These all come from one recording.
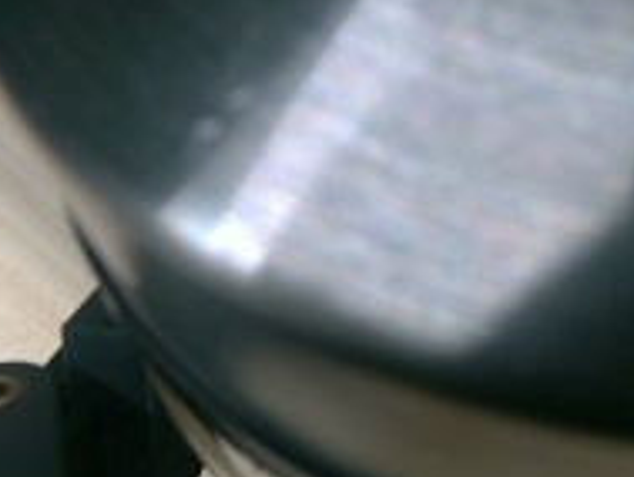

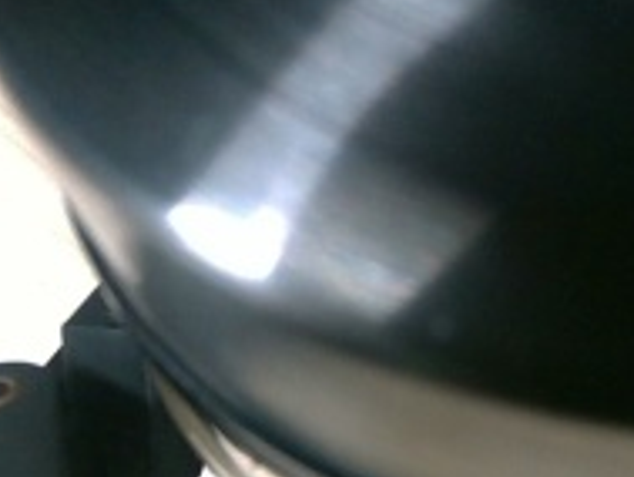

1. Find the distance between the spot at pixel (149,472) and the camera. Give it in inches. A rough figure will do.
About 3 in.
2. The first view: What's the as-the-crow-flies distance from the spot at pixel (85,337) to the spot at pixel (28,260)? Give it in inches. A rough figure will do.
Best guess: 7 in.
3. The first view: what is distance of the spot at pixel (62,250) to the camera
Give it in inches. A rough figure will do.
Depth: 9 in.
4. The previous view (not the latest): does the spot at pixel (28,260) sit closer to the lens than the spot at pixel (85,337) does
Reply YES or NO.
NO
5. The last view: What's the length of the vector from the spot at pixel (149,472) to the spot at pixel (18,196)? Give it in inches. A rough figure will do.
I get 7 in.
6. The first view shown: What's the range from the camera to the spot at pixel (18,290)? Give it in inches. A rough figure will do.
Around 9 in.
